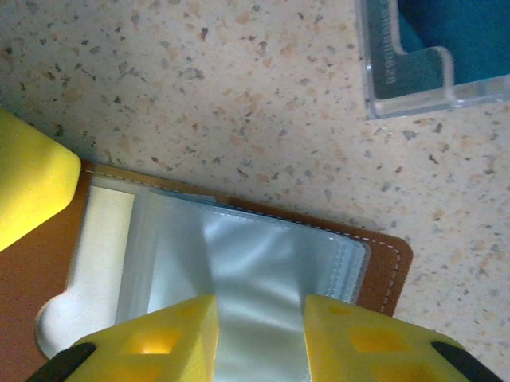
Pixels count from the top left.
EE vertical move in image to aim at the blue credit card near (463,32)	up
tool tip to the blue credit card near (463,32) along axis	13 mm
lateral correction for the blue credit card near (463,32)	right
